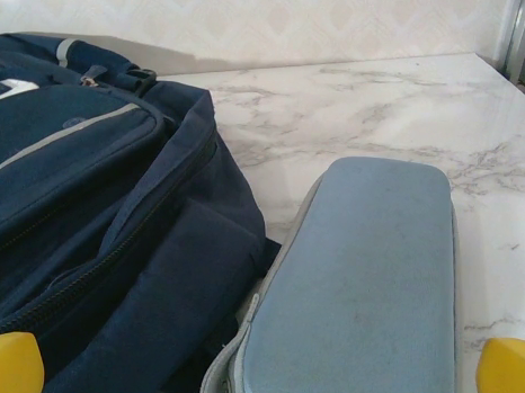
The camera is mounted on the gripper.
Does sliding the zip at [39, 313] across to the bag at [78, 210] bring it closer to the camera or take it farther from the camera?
farther
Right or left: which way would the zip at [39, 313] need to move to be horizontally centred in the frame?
right
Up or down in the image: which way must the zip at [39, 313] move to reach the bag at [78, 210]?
up
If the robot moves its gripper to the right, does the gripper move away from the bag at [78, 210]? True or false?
true
